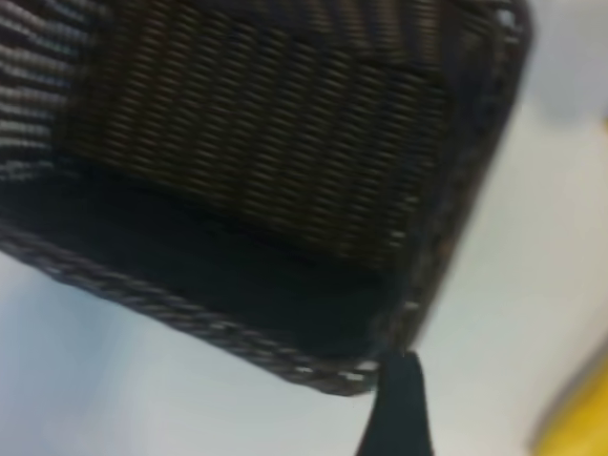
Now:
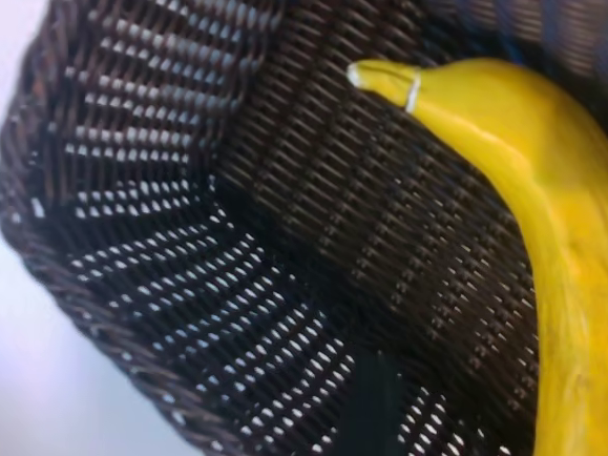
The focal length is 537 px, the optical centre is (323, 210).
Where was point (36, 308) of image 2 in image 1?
out of view
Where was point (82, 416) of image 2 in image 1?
[18, 396]
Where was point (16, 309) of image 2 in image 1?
out of view
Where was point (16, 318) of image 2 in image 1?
out of view
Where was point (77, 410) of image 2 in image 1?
out of view
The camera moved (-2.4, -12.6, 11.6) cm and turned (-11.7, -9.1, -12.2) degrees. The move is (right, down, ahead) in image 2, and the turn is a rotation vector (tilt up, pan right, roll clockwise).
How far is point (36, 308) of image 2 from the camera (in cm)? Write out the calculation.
Match in image 1: out of view, so can't triangulate
Depth: about 36.5 cm
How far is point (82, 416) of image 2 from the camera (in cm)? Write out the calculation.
Match in image 1: (18, 396)
Lens distortion: small
Corrected for the turn = (18, 396) rotated by (11.7, 9.1, 12.2) degrees = (113, 220)
Parallax in y = 220 - 416 = -196 px
Pixels from centre = 220 - 210 = 10 px
Depth = (focal length * move down - pixels from centre * move ahead) / parallax = (537 * (-12.6) - 10 * 11.6) / (-196) = (-6766.2 - 116) / (-196) = -6882.2 / (-196) = 35.1 cm
